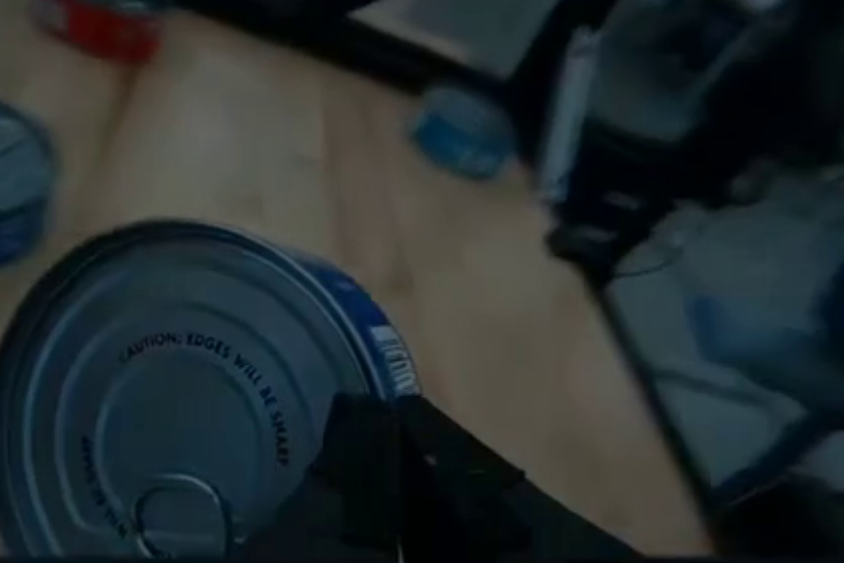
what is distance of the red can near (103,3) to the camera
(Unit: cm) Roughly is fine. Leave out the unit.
39

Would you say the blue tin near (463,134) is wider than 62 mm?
Yes.

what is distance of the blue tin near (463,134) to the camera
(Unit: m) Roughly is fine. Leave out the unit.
0.49

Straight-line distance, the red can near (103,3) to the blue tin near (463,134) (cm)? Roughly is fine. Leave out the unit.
26

